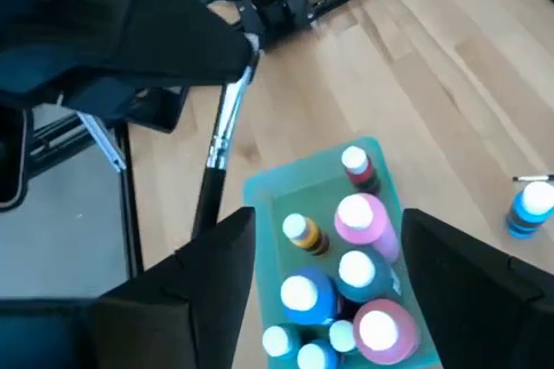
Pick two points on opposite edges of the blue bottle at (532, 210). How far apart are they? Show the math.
True size ≈ 3.6 cm
Opposite edges: (516, 194), (544, 222)
Size in the image = sqrt((544 - 516)^2 + (222 - 194)^2) = 40 px
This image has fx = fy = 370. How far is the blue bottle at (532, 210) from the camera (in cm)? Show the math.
Distance = focal length * true size / size in the image = 370 * 3.6 / 40 = 33.3 cm
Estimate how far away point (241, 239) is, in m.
0.086
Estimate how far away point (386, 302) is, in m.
0.306
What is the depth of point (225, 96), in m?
0.106
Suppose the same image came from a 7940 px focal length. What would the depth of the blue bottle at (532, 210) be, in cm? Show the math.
Distance = focal length * true size / size in the image = 7940 * 3.6 / 40 = 714.6 cm
